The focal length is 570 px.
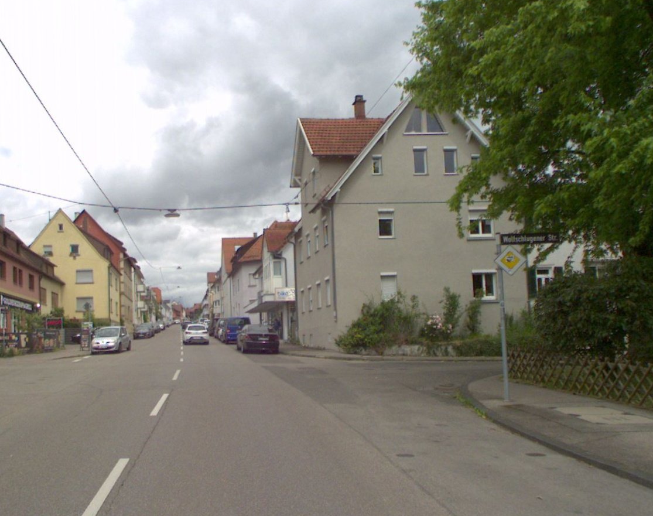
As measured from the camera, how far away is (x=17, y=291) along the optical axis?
129 ft

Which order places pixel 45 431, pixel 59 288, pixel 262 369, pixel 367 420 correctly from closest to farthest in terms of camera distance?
pixel 45 431, pixel 367 420, pixel 262 369, pixel 59 288

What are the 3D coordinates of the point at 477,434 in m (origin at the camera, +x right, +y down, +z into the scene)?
(1.97, 2.38, 8.04)

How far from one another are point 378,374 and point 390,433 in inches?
354

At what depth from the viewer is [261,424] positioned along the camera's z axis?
826 centimetres

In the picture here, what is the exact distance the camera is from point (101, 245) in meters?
59.2

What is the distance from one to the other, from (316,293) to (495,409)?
69.3ft

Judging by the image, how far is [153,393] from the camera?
11.9m

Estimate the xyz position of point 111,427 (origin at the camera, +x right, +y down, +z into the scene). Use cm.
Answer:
(-318, 247, 780)

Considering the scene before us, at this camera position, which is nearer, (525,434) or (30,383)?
(525,434)

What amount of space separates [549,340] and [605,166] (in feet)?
11.4

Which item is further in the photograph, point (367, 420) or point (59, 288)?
point (59, 288)

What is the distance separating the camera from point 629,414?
9.09m

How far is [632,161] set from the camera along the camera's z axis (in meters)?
10.4

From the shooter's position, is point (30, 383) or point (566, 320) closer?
point (566, 320)

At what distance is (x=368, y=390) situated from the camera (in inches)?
500

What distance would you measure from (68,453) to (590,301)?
30.7 feet

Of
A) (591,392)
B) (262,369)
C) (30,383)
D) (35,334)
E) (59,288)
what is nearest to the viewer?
(591,392)

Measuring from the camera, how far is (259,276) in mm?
54281

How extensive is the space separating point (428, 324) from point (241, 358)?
28.2ft

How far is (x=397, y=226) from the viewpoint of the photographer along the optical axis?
91.9ft

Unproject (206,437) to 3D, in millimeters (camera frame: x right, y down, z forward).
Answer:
(-1599, 2338, 7204)

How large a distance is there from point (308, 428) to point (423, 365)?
1287 cm
